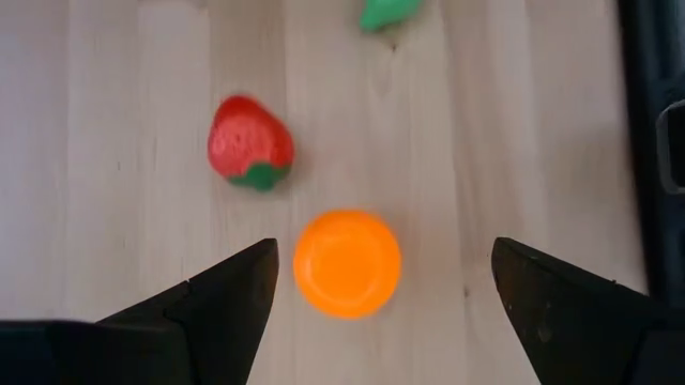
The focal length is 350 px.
Query: After applying np.flipud to the image, which would appear higher, the orange toy fruit @ (x=347, y=263) or the red toy strawberry @ (x=248, y=143)?
Result: The orange toy fruit
Query: With y measured upward from the image's bottom edge, which of the red toy strawberry @ (x=248, y=143) or the orange toy fruit @ (x=347, y=263) comes first when sorting by y ascending?
Result: The orange toy fruit
